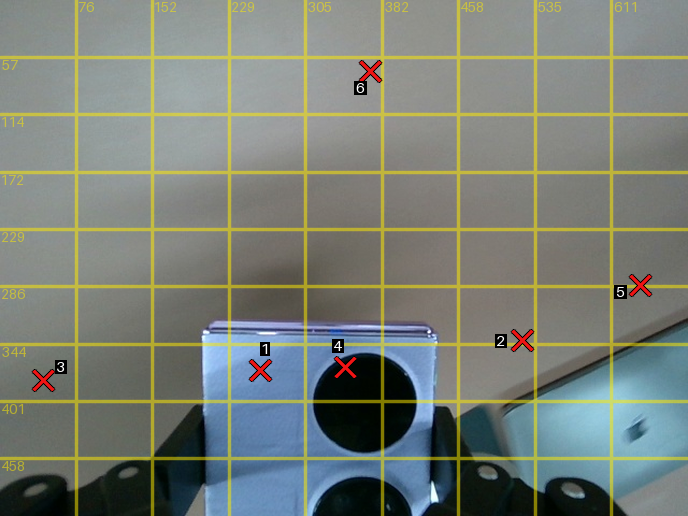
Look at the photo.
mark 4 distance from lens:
12.4 cm.
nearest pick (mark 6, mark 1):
Mark 1.
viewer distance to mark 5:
44.2 cm.
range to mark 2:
42.7 cm.
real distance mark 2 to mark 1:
36.8 cm.
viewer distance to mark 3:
32.9 cm.
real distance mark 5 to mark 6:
36.3 cm.
